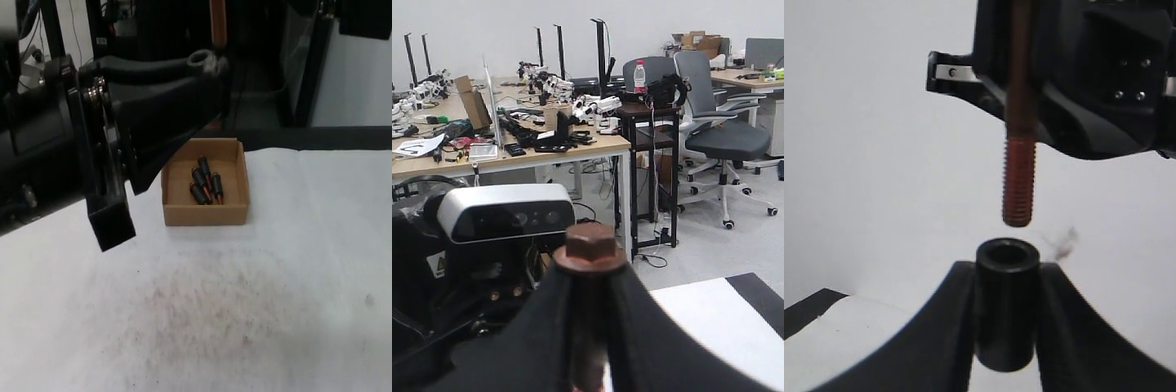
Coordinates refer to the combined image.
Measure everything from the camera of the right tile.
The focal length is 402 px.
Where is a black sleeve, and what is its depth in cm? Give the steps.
Location: (1006, 314)
Endpoints: (1006, 371), (1008, 238)
Size in the image = √((1008 − 1006)² + (371 − 238)²) = 133 px
Actual size ≈ 3.5 cm
Distance = focal length × actual size / size in the image = 402 × 3.5 / 133 = 10.6 cm
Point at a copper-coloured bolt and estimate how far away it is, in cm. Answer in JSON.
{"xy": [1020, 156], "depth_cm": 11.0}
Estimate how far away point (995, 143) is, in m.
0.697
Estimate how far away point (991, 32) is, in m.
0.105
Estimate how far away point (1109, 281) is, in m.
0.686
